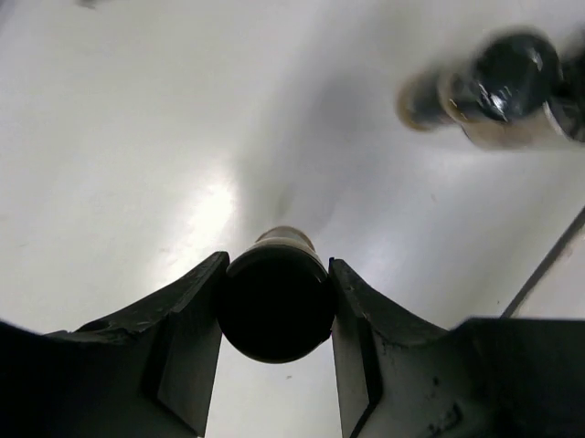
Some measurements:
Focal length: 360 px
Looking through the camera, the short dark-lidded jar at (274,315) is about 0.119 m away.
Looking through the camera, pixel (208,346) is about 0.113 m away.
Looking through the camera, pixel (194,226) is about 0.268 m away.
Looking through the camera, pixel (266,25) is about 0.243 m away.
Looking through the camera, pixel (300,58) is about 0.249 m away.
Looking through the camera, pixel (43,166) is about 0.253 m away.
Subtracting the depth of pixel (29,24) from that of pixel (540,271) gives 0.055 m.
